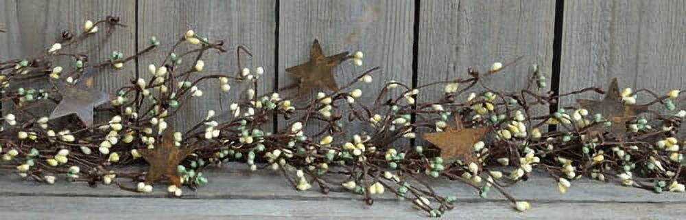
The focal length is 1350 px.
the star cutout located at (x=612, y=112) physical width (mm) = 43
